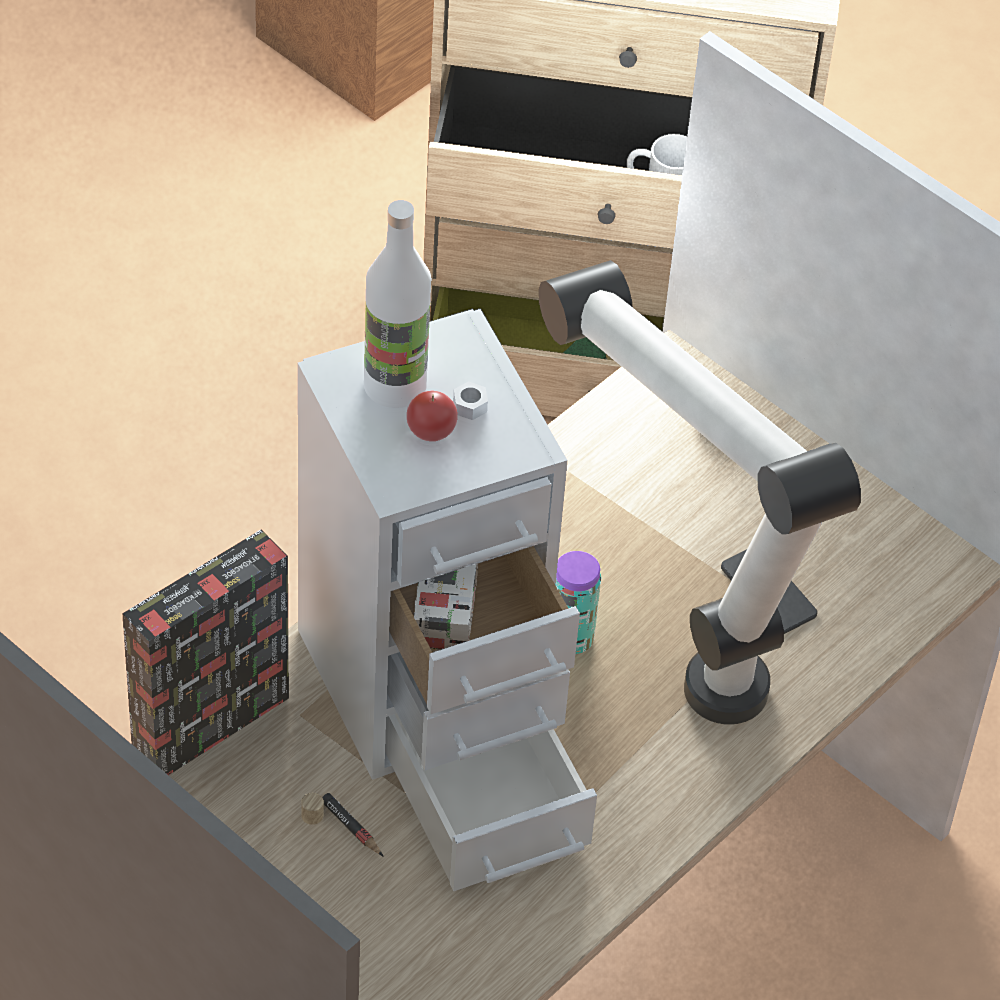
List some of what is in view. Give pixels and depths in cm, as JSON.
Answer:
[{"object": "nut", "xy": [470, 393], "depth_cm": 393.1}, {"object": "box", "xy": [208, 653], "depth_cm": 409.2}]

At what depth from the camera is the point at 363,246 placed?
574.5 cm

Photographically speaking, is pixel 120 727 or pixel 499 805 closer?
pixel 499 805

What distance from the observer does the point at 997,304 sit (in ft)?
13.766

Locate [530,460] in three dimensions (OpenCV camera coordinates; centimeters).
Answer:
(3.6, -4.7, 388.1)

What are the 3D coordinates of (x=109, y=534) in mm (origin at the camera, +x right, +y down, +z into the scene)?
(-634, 56, 5313)

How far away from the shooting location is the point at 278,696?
4.284 metres

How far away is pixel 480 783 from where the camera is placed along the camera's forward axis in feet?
13.819

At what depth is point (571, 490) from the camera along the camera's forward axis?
4.553 metres

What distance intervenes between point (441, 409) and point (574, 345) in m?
1.705

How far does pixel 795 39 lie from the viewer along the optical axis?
4.917 m

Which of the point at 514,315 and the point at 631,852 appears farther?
the point at 514,315

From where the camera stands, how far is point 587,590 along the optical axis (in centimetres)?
427.0

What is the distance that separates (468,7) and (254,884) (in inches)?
73.09

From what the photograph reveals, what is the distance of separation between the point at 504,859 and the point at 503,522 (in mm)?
468

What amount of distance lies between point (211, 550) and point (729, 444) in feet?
5.117

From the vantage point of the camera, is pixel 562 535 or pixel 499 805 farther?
pixel 562 535

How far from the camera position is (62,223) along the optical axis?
574.7 cm
